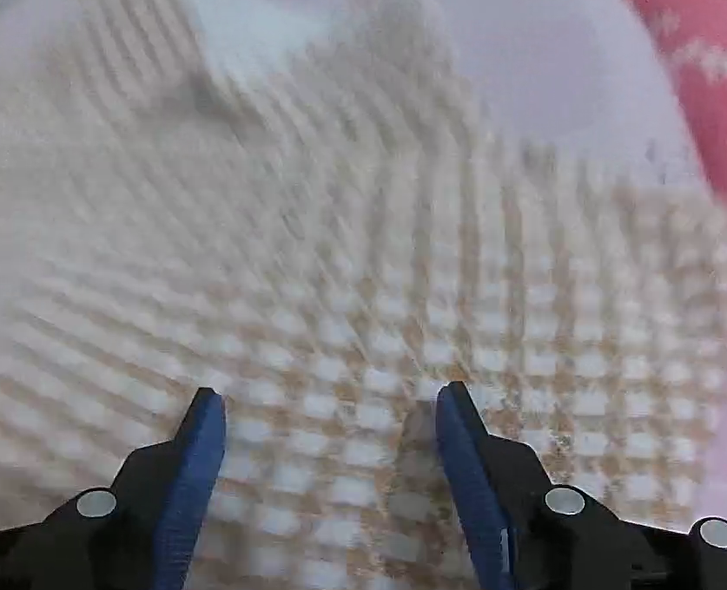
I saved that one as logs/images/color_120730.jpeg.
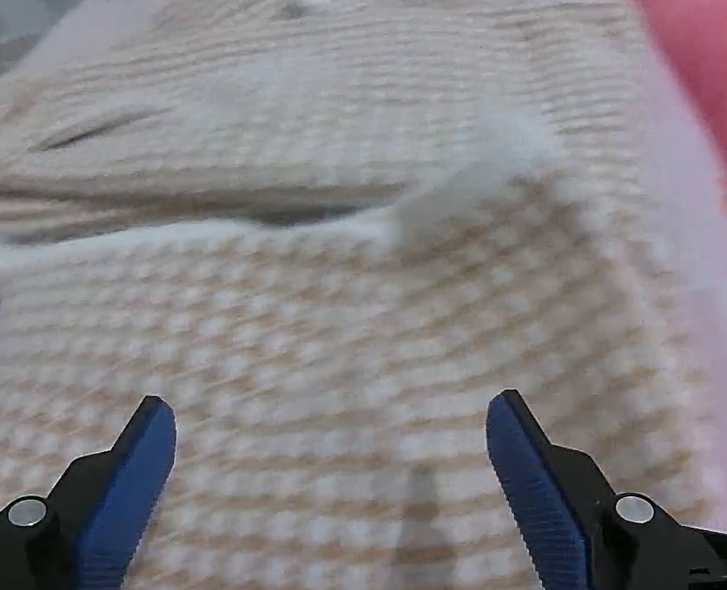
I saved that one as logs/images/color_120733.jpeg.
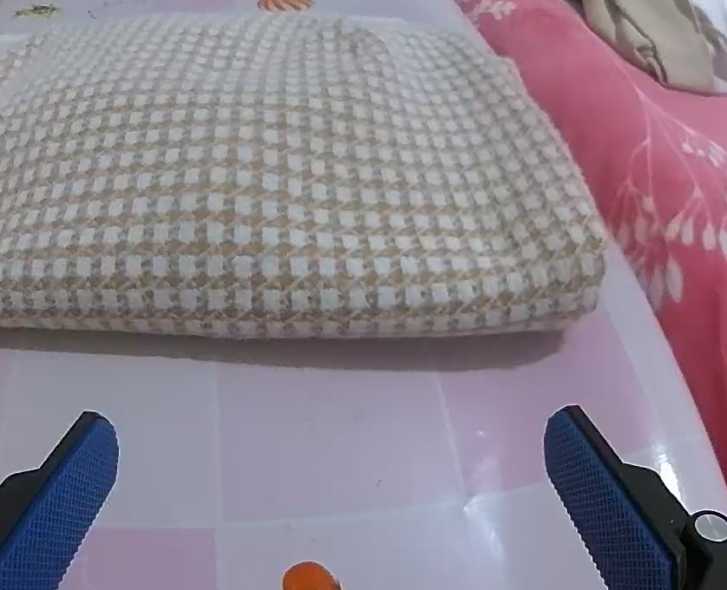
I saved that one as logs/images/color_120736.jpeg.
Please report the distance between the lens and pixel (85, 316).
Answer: 0.208 meters.
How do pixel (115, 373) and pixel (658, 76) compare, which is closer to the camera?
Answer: Pixel (115, 373).
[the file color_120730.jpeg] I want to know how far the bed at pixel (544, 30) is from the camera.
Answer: 0.306 meters.
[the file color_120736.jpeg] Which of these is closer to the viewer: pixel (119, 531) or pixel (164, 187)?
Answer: Pixel (119, 531).
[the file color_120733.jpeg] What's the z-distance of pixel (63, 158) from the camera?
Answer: 0.260 meters.
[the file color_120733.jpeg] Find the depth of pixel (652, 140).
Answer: 0.236 meters.
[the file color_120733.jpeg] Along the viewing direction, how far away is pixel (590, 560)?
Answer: 0.067 meters.
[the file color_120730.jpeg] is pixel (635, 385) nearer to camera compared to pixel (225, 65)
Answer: Yes.
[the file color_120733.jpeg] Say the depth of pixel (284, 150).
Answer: 0.224 meters.
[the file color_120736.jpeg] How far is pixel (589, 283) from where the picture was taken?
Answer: 0.224 meters.
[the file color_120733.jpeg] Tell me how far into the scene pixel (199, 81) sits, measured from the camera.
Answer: 0.279 meters.
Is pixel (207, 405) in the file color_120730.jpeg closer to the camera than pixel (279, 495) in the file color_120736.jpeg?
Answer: Yes.
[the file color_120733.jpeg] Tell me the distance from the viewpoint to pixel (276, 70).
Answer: 0.273 meters.
